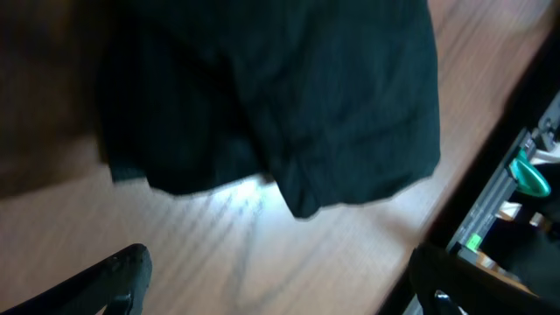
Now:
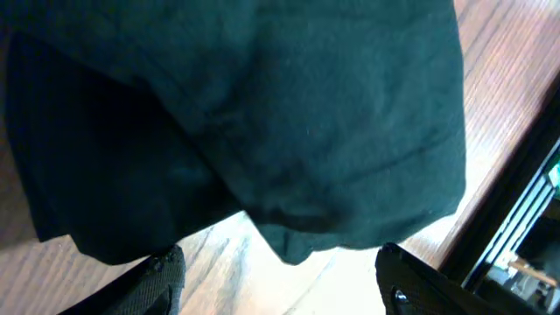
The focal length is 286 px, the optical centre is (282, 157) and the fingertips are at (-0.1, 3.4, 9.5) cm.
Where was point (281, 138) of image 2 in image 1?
[308, 106]
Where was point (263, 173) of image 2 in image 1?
[293, 134]
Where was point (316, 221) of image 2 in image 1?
[326, 180]
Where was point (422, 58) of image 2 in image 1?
[409, 52]
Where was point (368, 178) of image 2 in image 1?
[369, 142]
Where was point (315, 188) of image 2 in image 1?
[330, 149]
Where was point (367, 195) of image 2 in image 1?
[368, 156]
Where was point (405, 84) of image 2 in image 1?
[397, 71]
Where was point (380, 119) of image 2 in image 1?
[379, 95]
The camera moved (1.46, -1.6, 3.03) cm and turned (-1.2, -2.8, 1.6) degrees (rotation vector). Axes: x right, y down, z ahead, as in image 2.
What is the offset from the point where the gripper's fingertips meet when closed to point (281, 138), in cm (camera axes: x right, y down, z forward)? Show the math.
Match in image 1: (308, 106)
Lens distortion: small
Corrected for the turn = (308, 106) rotated by (1.2, 2.8, -1.6) degrees = (321, 99)
Parallax in x = 321 − 281 = 40 px
Pixels from centre = 321 − 282 = 39 px
Depth = (focal length × move right − pixels from centre × move ahead) / parallax = (286 × 1.46 − 39 × 3.03) / 40 = (417.56 − 118.17) / 40 = 299.39 / 40 = 7.5 cm
Right of the camera = (x − centre x) × depth / focal length = (281 − 282) × 7.5 / 286 = 0.0 cm
Down from the camera = (y − centre y) × depth / focal length = (138 − 157) × 7.5 / 286 = -0.5 cm
Offset = (right, down, depth) − fingertips = (0.0, -0.5, 7.5) − (-0.1, 3.4, 9.5) = (0.1, -3.9, -2.0) cm
Between the fingers? no
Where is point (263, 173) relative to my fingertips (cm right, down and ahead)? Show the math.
Match in image 1: (293, 134)
Lens distortion: small
Corrected for the turn = (293, 134) rotated by (1.2, 2.8, -1.6) degrees = (306, 127)
Parallax in y = 127 − 173 = -46 px
Pixels from centre = 127 − 157 = -30 px
Depth = (focal length × move down − pixels from centre × move ahead) / parallax = (286 × (-1.6) − (-30) × 3.03) / (-46) = (-457.6 − (-90.9)) / (-46) = -366.7 / (-46) = 8.0 cm
Right of the camera = (x − centre x) × depth / focal length = (263 − 282) × 8.0 / 286 = -0.5 cm
Down from the camera = (y − centre y) × depth / focal length = (173 − 157) × 8.0 / 286 = 0.4 cm
Offset = (right, down, depth) − fingertips = (-0.5, 0.4, 8.0) − (-0.1, 3.4, 9.5) = (-0.4, -3.0, -1.5) cm
Between the fingers? no
